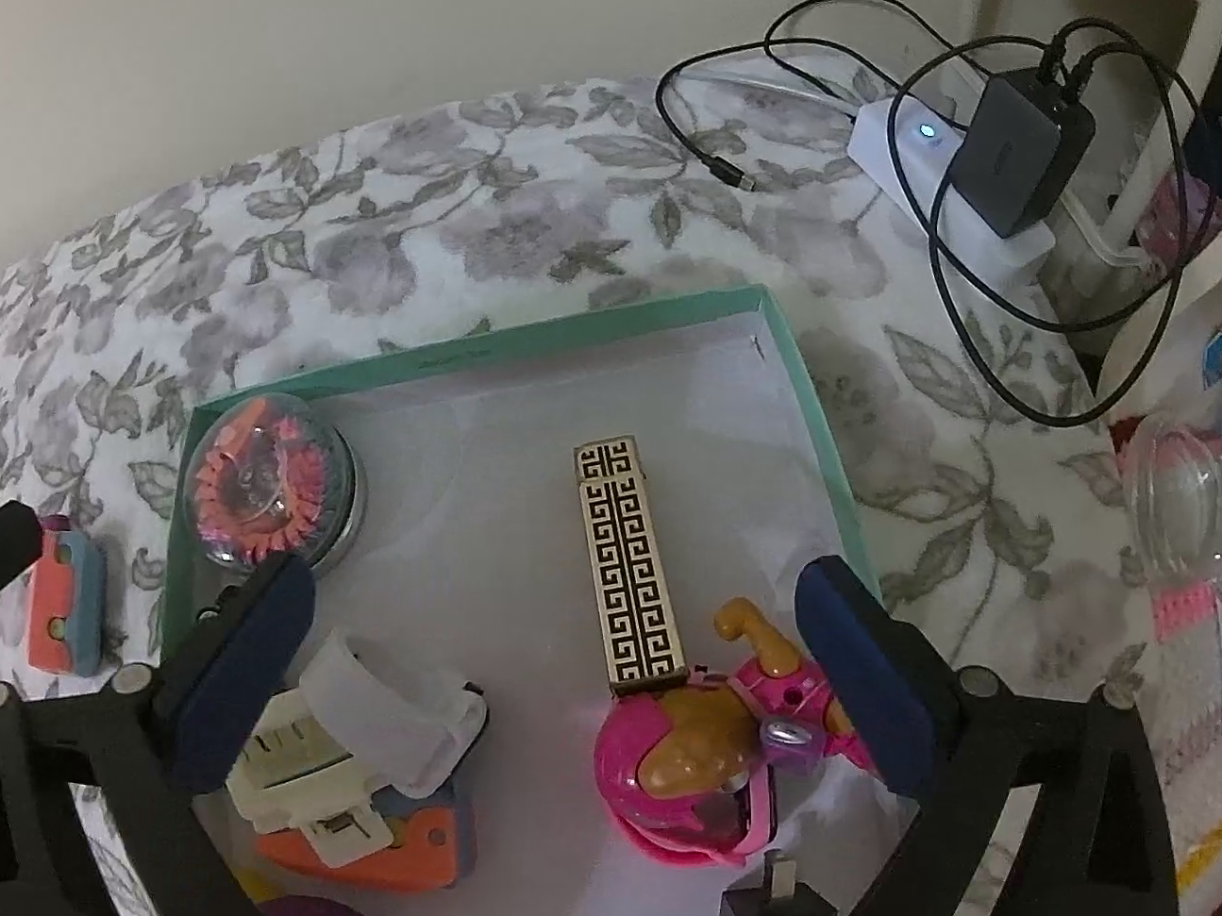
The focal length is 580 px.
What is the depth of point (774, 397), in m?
0.20
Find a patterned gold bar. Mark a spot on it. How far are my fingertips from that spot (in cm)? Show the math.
Where the fingertips would meet: at (554, 545), depth ≈ 12.9 cm
Patterned gold bar: at (627, 561), depth ≈ 15.9 cm
Ahead = object depth - fingertip depth = 15.9 - 12.9 = 3.0 cm
Right of the fingertips ≈ 2.1 cm
Down from the fingertips ≈ 1.4 cm
Straight-line distance = √(ahead² + right² + down²) = √(3.0² + 2.1² + 1.4²) = 3.9 cm
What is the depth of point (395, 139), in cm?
33.5
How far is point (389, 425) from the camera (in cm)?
22.3
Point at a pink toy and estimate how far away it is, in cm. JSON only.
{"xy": [706, 759], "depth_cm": 10.9}
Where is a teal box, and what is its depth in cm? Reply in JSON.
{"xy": [810, 401], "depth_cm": 17.3}
